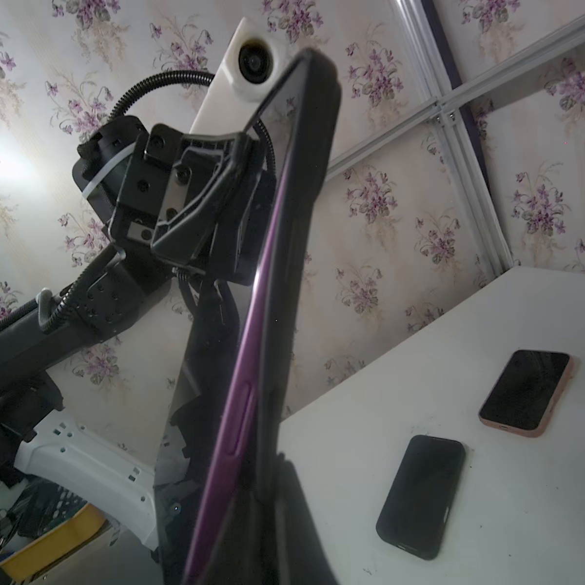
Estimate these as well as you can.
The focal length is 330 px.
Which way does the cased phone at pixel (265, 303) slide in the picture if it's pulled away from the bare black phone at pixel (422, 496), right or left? left
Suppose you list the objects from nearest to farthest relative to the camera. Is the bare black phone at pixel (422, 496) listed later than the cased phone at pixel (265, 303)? yes
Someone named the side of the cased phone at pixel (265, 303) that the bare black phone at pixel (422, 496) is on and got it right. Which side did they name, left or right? right
